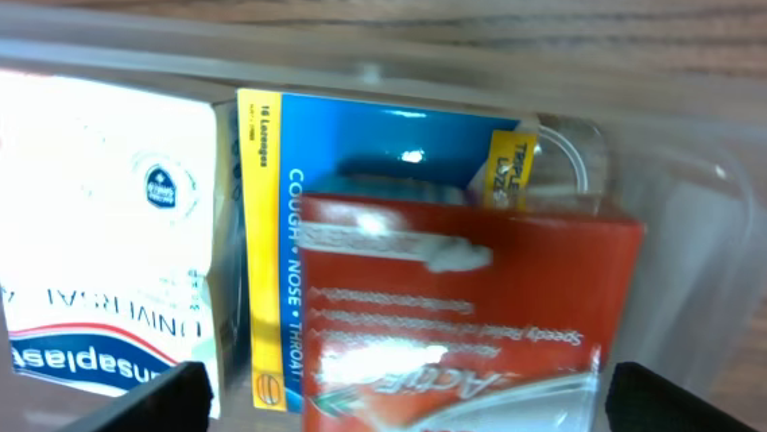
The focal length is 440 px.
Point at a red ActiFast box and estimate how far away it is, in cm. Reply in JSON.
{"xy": [465, 296], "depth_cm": 10.2}
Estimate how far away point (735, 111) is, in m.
0.137
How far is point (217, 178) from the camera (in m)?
0.119
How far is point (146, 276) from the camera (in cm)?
13.0
